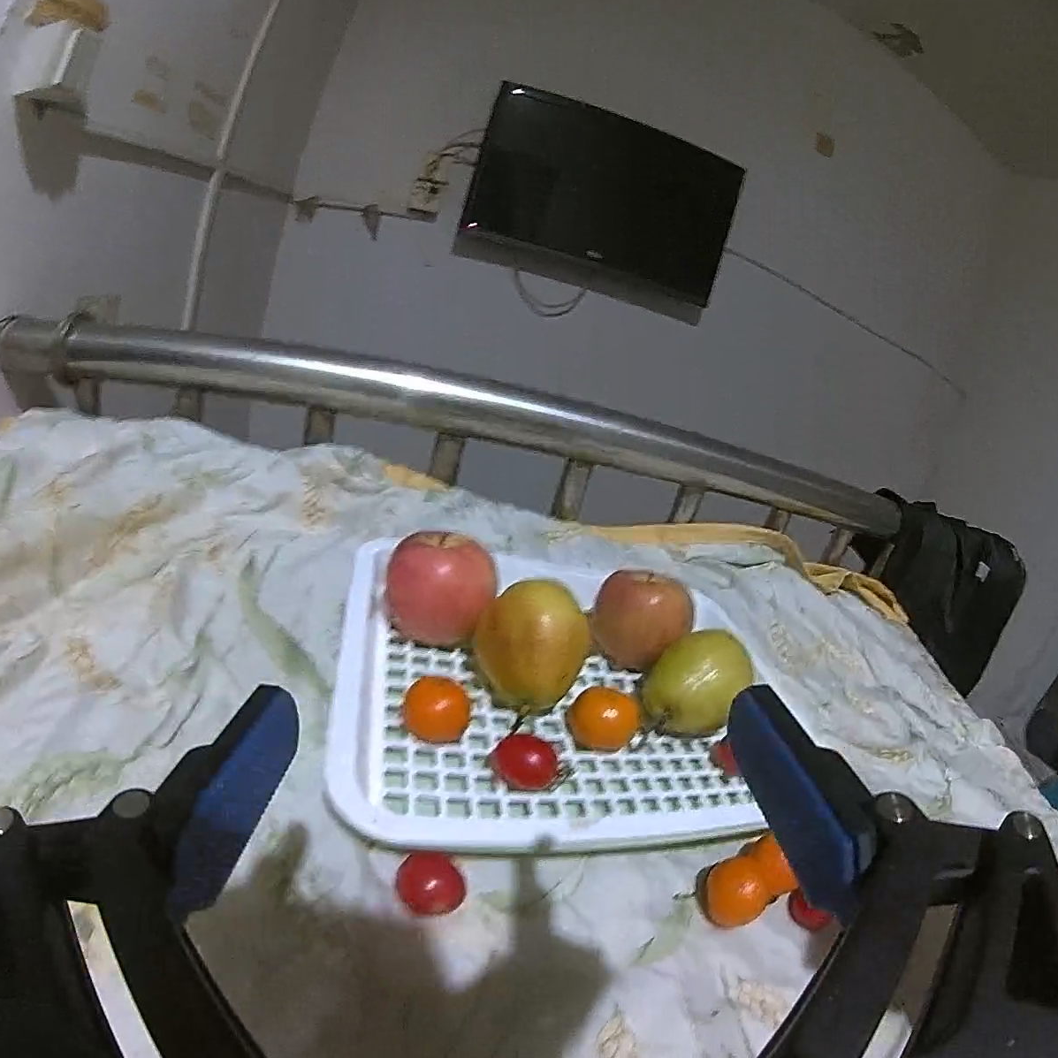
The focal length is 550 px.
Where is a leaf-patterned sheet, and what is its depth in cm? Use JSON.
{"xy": [75, 614], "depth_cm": 26.1}
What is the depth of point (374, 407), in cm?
50.4
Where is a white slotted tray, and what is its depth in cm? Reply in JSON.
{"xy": [409, 794], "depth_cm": 24.4}
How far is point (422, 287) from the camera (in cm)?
141.8
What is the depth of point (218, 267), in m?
0.955
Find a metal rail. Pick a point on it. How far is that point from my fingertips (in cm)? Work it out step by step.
Where the fingertips would meet: at (510, 677), depth ≈ 13.1 cm
Metal rail: at (79, 351), depth ≈ 41.0 cm
Forward = object depth − fingertip depth = 41.0 − 13.1 = 27.9 cm
Right of the fingertips ≈ -45.0 cm
Down from the fingertips ≈ -22.7 cm
Total distance = √(forward² + right² + down²) = √(27.9² + (-45.0)² + (-22.7)²) = 57.6 cm
